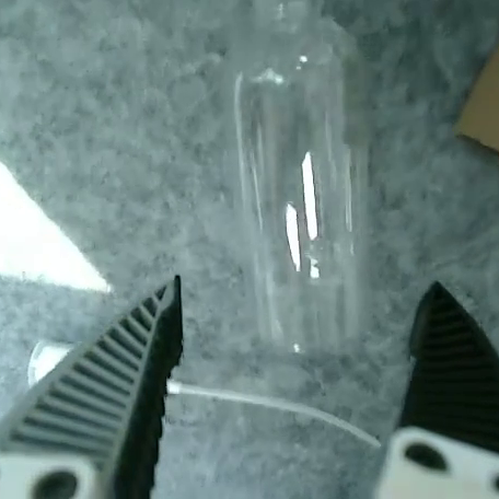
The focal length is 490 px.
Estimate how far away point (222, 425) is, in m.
0.217
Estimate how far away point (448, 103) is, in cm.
15.8
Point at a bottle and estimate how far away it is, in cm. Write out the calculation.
Position in the image: (299, 137)
Edge pixels: (237, 166), (367, 157)
Apparent size = sqrt((367 - 237)^2 + (166 - 157)^2) = 130 px
Physical size ≈ 4.4 cm
Distance = focal length * physical size / apparent size = 490 * 4.4 / 130 = 16.6 cm
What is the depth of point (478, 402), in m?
0.084
